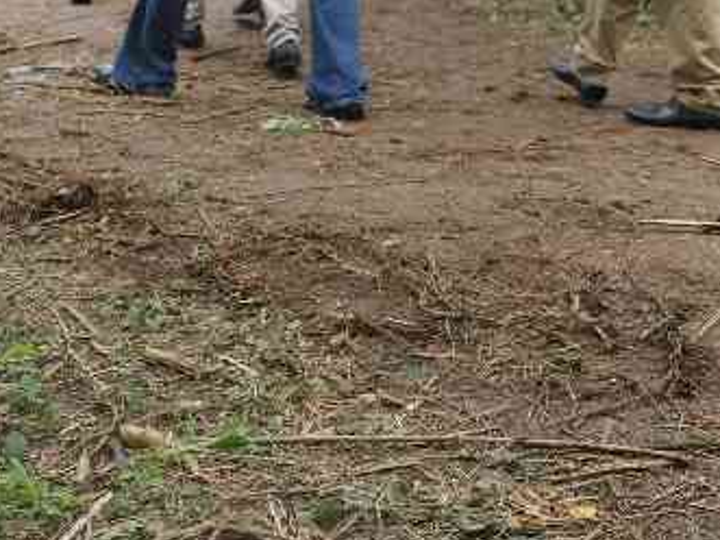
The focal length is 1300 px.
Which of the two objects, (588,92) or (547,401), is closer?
(547,401)

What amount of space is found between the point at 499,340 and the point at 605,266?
0.42 m

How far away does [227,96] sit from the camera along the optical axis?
570cm

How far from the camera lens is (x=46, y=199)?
12.5ft

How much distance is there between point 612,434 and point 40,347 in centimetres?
126

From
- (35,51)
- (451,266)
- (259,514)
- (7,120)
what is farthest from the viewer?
(35,51)

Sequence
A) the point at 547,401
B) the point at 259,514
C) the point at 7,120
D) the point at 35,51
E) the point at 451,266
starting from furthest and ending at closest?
the point at 35,51 → the point at 7,120 → the point at 451,266 → the point at 547,401 → the point at 259,514

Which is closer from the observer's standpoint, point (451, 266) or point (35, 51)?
point (451, 266)

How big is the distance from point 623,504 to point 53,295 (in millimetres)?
1514

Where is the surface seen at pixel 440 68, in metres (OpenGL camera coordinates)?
(0.40, 1.02, -6.68)

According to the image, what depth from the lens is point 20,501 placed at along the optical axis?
2.30 m

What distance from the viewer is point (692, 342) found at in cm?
287

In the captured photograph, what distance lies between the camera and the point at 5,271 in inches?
132

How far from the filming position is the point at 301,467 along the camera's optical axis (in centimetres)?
246

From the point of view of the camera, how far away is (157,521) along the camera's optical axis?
2.28 meters

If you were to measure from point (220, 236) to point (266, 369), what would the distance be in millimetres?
757

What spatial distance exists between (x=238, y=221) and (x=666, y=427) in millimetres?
1447

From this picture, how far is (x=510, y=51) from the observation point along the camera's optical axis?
7114 mm

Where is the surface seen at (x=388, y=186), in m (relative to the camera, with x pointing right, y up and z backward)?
(0.08, 0.25, -4.01)

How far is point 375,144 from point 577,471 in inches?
94.6

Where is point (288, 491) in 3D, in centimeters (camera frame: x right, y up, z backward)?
(-13, -40, -237)

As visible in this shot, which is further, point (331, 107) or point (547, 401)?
point (331, 107)

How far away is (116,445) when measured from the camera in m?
2.53
